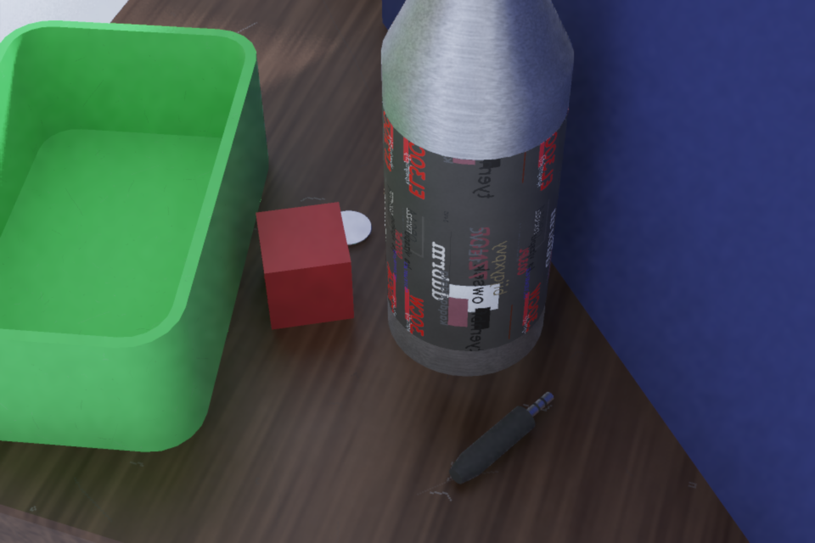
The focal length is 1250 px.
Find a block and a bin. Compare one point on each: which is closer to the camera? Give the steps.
Block: pixel (306, 265), depth ≈ 46.0 cm
Bin: pixel (121, 226), depth ≈ 51.4 cm
Depths: 46.0 < 51.4
Closer: block
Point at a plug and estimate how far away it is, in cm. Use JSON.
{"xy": [497, 441], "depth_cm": 43.4}
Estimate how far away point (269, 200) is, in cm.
52.8
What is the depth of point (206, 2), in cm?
62.3
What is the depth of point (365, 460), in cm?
44.0
